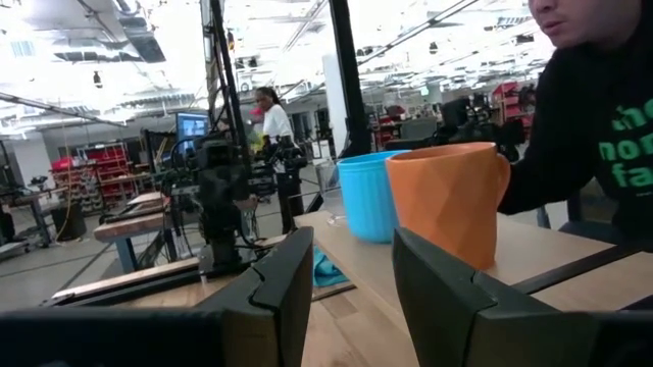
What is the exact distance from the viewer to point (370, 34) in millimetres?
4911

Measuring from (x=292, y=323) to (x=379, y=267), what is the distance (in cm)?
24.5

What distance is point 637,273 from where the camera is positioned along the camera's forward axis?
22.2 cm

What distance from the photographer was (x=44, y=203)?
191.74 inches

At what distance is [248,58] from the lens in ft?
16.870

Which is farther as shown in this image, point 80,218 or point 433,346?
point 80,218

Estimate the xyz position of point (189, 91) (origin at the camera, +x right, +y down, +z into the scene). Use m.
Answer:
(-2.149, -1.463, 5.070)

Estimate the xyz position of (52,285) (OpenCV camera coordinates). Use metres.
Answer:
(-2.673, 0.969, 3.161)

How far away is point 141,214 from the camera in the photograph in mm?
1698

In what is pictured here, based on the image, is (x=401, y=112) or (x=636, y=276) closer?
(x=636, y=276)

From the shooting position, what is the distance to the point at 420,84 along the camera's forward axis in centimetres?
515.0

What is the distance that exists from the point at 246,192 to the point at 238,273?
0.226 m

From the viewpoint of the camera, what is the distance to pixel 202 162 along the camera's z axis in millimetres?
623

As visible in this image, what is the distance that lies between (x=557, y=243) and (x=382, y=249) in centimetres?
15.7

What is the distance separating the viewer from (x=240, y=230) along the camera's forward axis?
30.08 inches

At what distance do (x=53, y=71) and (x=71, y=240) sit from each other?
96.79 inches

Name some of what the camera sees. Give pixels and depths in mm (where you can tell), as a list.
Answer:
- dark sweater (602, 112)
- orange mug (455, 199): 246 mm

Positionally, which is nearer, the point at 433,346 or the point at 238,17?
the point at 433,346
